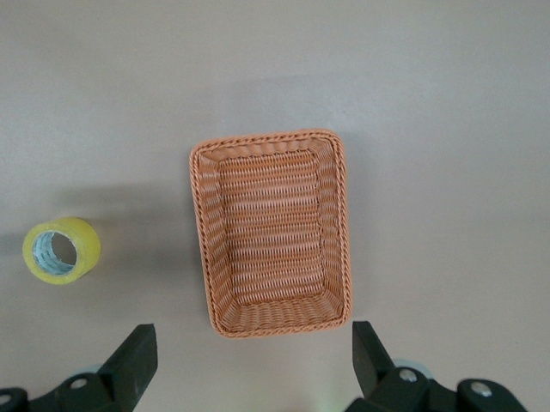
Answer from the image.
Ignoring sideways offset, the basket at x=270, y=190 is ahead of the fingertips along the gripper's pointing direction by 17 inches.
